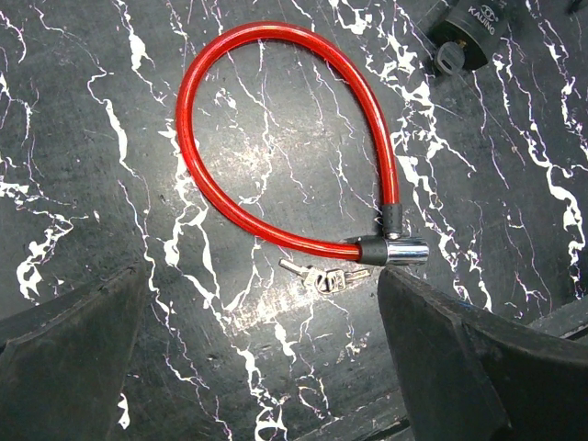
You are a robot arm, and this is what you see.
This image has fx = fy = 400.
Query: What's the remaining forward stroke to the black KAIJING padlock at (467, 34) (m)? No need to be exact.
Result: 0.26
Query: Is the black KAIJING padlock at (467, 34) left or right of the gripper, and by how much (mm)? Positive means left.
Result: -174
